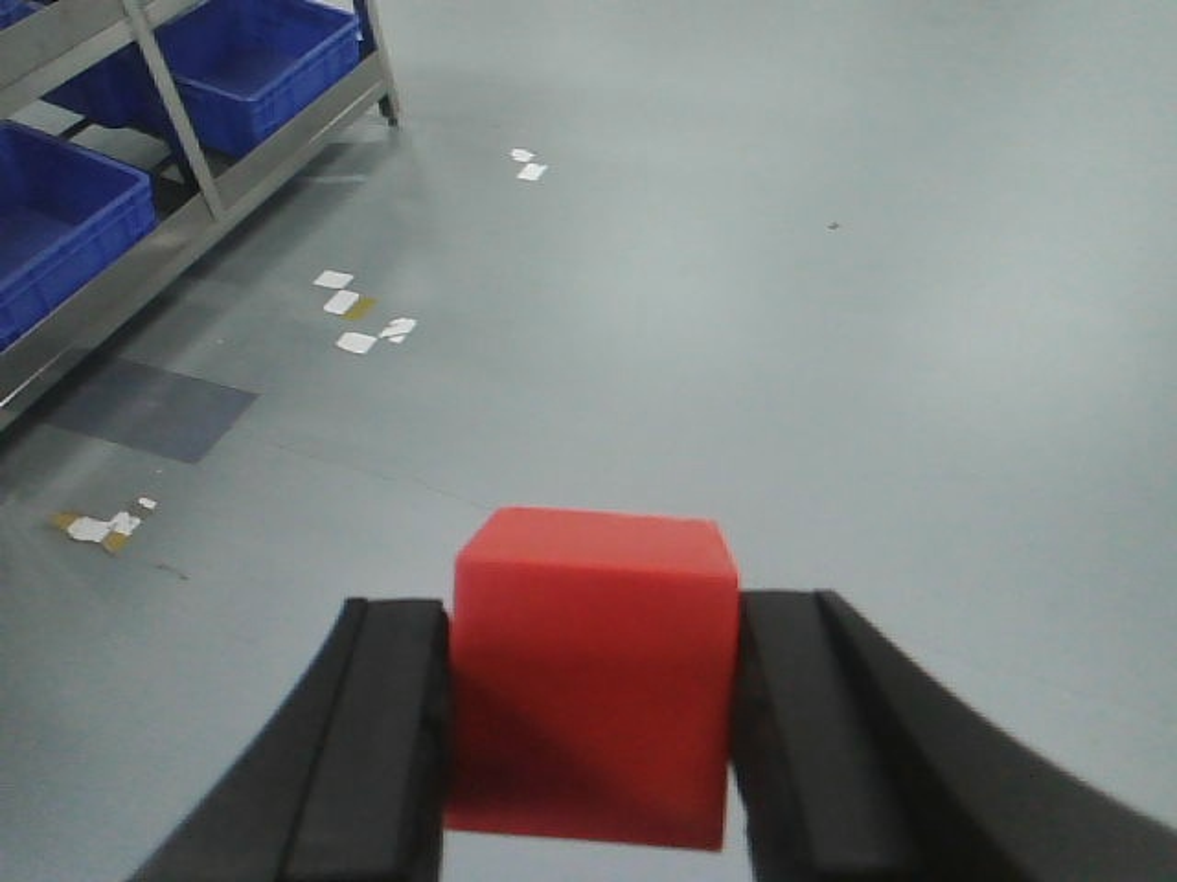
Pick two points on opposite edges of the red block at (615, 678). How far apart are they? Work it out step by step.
Physical size ≈ 4.1 cm
Edge pixels: (451, 667), (730, 686)
Apparent size = sqrt((730 - 451)^2 + (686 - 667)^2) = 280 px
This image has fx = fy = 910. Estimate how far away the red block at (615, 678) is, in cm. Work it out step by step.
Distance = focal length * physical size / apparent size = 910 * 4.1 / 280 = 13.3 cm
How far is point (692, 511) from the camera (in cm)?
129.5
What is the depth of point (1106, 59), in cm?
207.6
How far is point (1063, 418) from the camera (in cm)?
134.6
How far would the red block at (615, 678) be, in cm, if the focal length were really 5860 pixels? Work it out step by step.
Distance = focal length * physical size / apparent size = 5860 * 4.1 / 280 = 85.8 cm
